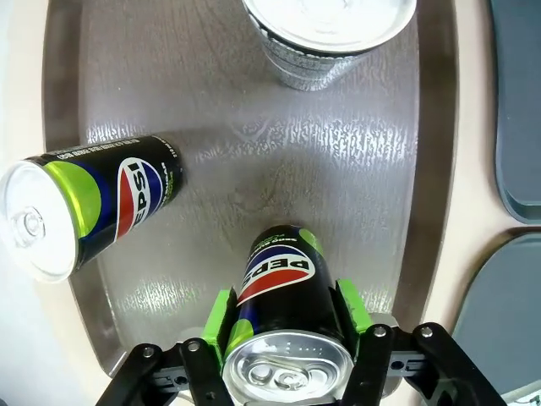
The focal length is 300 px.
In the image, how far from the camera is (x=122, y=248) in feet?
0.74

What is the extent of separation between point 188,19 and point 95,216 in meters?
0.15

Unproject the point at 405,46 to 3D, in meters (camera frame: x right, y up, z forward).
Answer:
(0.086, 0.116, 0.170)

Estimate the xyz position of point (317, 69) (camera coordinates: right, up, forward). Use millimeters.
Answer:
(15, 53, 100)

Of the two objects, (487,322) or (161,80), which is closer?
(161,80)

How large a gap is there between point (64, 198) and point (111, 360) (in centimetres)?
24.1

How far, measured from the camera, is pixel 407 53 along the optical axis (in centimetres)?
17.2

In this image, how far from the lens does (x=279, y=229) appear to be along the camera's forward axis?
0.656 feet

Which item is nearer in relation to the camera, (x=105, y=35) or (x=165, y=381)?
(x=165, y=381)

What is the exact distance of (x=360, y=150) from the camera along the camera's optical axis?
0.20 metres

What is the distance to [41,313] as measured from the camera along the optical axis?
0.26 metres

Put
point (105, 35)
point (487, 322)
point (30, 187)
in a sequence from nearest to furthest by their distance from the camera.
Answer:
point (30, 187) < point (105, 35) < point (487, 322)

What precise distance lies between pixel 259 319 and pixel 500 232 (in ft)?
0.75

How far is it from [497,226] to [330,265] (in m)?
0.15

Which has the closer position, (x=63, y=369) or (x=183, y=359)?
(x=183, y=359)

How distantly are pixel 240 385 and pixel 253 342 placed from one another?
0.02 meters

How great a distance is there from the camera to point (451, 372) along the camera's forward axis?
0.07 meters

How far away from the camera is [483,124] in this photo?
0.19 metres

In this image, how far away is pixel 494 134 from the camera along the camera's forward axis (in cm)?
18.8

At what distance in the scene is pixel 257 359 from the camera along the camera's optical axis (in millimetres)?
99

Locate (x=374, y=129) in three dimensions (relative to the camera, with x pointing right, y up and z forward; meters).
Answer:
(0.065, 0.059, 0.190)

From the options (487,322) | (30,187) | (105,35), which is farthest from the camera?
(487,322)

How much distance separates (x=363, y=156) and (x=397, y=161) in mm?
25
